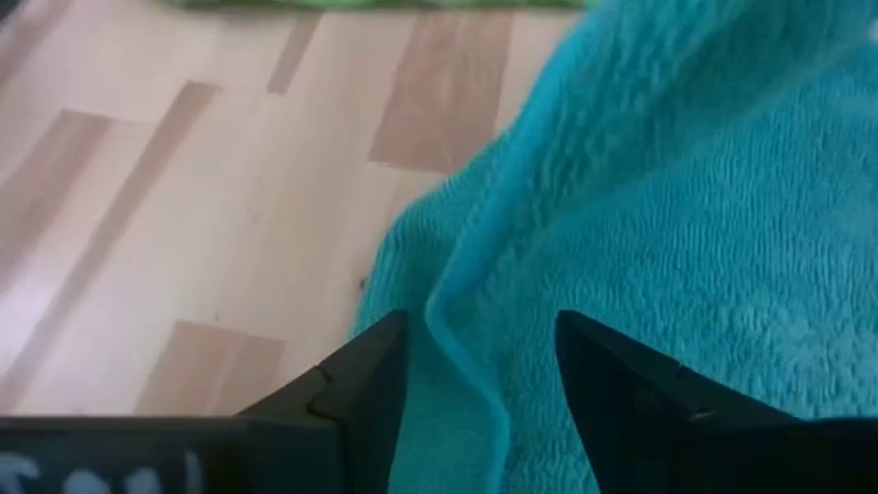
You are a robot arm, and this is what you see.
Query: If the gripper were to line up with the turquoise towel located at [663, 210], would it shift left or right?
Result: It's right for the turquoise towel located at [663, 210].
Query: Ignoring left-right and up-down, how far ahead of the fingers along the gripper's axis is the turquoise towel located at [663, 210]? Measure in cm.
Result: Approx. 6.1 cm.
